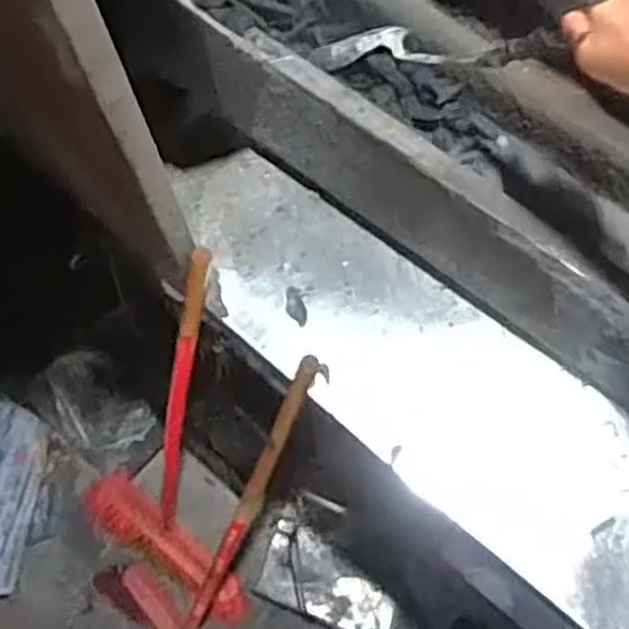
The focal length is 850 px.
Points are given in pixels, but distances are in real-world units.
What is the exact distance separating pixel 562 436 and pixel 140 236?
1.542 ft

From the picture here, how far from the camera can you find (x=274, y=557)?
1.510 metres

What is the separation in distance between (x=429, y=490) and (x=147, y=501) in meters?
0.716

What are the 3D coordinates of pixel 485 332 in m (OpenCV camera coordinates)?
(0.184, 0.017, 0.907)

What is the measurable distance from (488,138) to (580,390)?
0.275 m

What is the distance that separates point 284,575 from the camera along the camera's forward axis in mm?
1506

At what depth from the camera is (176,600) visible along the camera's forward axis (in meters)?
1.498

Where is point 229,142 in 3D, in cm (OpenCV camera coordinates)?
(-9.8, -20.3, 98.9)

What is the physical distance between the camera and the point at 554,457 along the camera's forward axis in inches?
34.10

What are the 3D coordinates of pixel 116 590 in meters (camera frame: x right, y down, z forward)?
(-0.326, 0.454, 1.514)

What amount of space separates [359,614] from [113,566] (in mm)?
416

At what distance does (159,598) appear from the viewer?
4.842 ft

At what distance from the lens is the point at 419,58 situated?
0.759 m

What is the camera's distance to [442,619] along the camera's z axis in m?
1.484

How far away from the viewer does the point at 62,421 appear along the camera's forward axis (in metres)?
1.653

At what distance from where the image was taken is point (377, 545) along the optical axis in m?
1.523

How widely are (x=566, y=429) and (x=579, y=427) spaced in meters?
0.013
